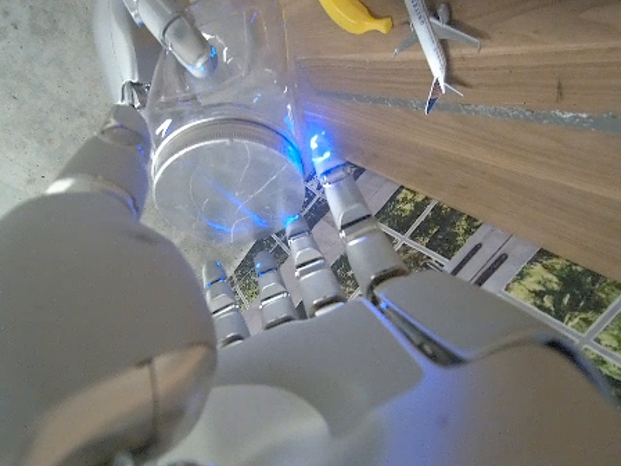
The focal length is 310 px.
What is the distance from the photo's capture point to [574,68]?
30.9cm

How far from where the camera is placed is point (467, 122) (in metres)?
0.46

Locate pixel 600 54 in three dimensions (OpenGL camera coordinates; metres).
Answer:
(0.229, 0.130, -0.288)

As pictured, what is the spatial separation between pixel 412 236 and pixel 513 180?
25.0 centimetres

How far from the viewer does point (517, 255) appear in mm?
566

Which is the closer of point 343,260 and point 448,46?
point 448,46

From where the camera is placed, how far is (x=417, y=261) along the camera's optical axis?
0.67m

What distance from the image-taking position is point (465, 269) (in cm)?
60.1

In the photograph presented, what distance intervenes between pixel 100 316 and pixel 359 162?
90.6cm

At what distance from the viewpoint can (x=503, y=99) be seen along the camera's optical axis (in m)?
0.39

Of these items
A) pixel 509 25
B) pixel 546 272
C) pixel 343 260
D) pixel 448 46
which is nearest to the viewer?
pixel 509 25

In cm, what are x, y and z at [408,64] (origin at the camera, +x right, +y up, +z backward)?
(13.1, 21.4, -46.1)

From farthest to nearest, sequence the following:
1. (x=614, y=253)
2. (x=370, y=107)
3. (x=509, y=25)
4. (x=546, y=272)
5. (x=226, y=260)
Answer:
(x=226, y=260), (x=370, y=107), (x=546, y=272), (x=614, y=253), (x=509, y=25)

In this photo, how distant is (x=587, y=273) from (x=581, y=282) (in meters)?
0.01

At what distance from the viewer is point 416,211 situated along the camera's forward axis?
74.1cm

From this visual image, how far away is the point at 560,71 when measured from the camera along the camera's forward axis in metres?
0.32

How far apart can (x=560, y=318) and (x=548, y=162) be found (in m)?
0.21

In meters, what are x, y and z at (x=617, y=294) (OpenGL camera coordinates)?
(0.404, -0.077, -0.472)

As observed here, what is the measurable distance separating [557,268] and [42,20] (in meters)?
1.13

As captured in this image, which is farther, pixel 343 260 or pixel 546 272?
pixel 343 260

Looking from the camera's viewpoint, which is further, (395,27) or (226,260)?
(226,260)

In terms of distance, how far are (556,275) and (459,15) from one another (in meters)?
0.38

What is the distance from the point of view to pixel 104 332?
4.5 centimetres
